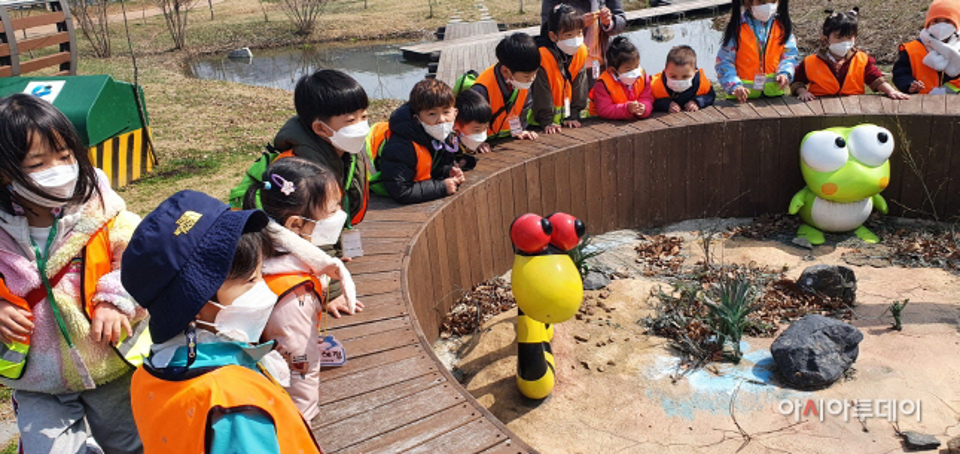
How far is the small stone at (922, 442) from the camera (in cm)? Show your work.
Edges: (902, 440), (940, 442)
True size ≈ 16.1 cm
Size in the image = √((940 − 902)² + (442 − 440)²) = 38 px
Focal length ≈ 750 px
Depth = focal length × true size ÷ size in the image = 750 × 16.1 ÷ 38 = 317.8 cm
